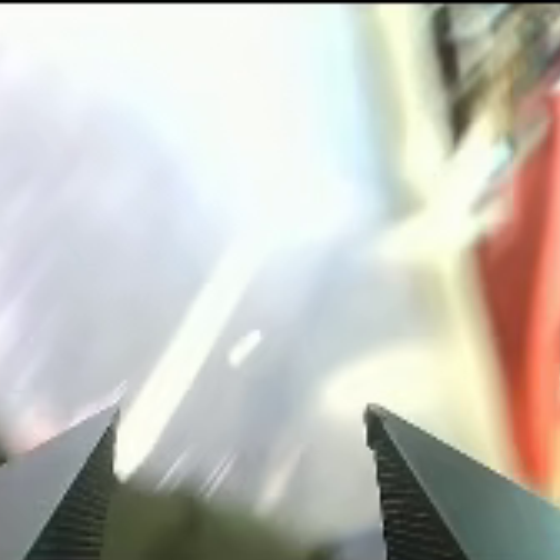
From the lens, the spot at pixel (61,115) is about 319 mm away.
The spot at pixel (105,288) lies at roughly 339 mm from the camera.
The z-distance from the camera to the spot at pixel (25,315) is 296 mm.
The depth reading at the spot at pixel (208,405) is 406 mm.
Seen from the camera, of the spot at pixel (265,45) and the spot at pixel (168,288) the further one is the spot at pixel (265,45).
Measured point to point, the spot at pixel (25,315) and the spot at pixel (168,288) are 96 mm apart.
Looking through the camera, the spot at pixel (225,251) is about 430 mm away.
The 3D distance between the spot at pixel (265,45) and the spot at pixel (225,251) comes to 136 mm.
